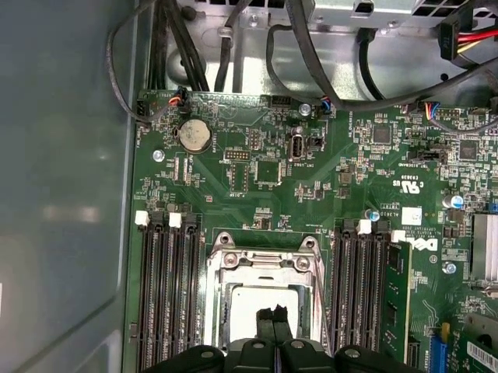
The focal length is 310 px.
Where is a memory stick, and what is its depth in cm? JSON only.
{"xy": [397, 294], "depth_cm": 17.9}
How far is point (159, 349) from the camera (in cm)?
19.8
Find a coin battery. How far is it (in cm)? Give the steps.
Pixel: (194, 134)
Edge pixels: (183, 123), (206, 146)
Apparent size = √((206 − 183)² + (146 − 123)²) = 33 px
Physical size ≈ 2.1 cm
Depth = focal length × physical size ÷ apparent size = 310 × 2.1 ÷ 33 = 19.7 cm
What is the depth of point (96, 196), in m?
0.163
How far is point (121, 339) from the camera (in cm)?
20.1
